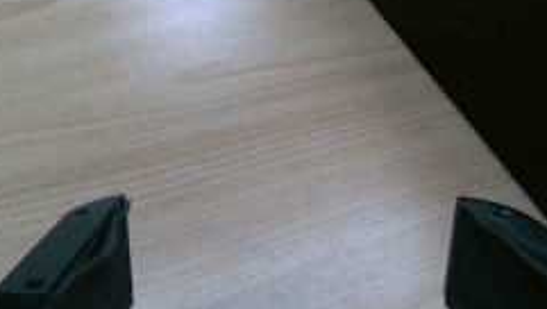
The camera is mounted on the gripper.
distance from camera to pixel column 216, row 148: 6 in
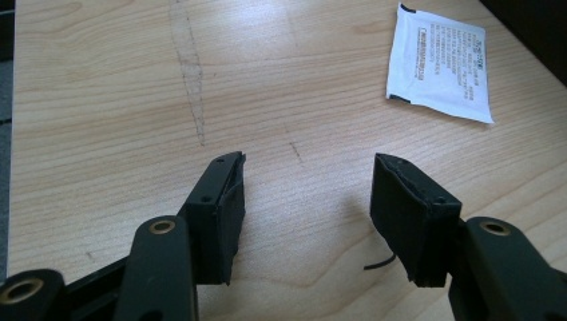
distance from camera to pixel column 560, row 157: 5 in
